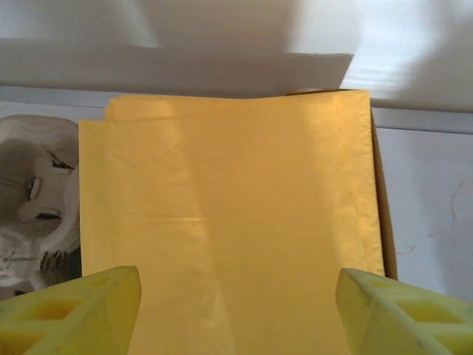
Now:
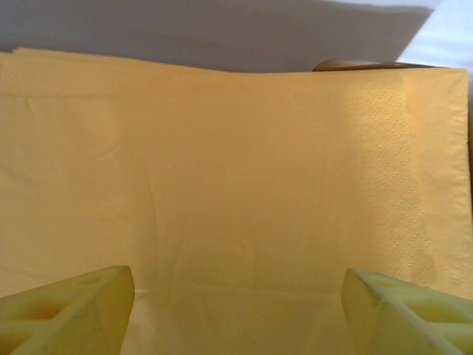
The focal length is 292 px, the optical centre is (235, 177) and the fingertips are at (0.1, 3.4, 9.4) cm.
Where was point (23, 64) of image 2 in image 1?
[125, 104]
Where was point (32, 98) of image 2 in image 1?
[132, 122]
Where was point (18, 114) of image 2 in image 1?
[126, 131]
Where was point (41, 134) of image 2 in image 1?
[139, 141]
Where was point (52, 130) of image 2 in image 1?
[144, 138]
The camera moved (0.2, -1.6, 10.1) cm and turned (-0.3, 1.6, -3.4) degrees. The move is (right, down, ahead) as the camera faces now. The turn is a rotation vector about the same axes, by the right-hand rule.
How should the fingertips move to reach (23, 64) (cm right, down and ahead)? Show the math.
Same point in image 1: (125, 104)
Lens distortion: small
Corrected for the turn = (125, 104) rotated by (0.3, -1.6, 3.4) degrees = (120, 95)
Disparity in x = 120 - 23 = 97 px
Pixels from centre = 120 - 235 = -115 px
Depth = (focal length × move right - pixels from centre × move ahead) / disparity = (292 × 0.2 - (-115) × 10.1) / 97 = (58.4 - (-1161.5)) / 97 = 1219.9 / 97 = 12.6 cm
Right of the camera ≈ -9.3 cm
Down from the camera ≈ -4.9 cm
From the fingertips = (right, down, depth) - fingertips = (-9.3, -4.9, 12.6) - (0.1, 3.4, 9.4) = (-9.4, -8.3, 3.2) cm
Between the fingers? no
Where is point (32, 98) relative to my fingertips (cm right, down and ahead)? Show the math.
Same point in image 1: (132, 122)
Lens distortion: small
Corrected for the turn = (132, 122) rotated by (0.3, -1.6, 3.4) degrees = (126, 114)
Disparity in x = 126 - 32 = 94 px
Pixels from centre = 126 - 235 = -109 px
Depth = (focal length × move right - pixels from centre × move ahead) / disparity = (292 × 0.2 - (-109) × 10.1) / 94 = (58.4 - (-1100.9)) / 94 = 1159.3 / 94 = 12.3 cm
Right of the camera ≈ -8.7 cm
Down from the camera ≈ -3.4 cm
From the fingertips = (right, down, depth) - fingertips = (-8.7, -3.4, 12.3) - (0.1, 3.4, 9.4) = (-8.8, -6.8, 2.9) cm
Between the fingers? no
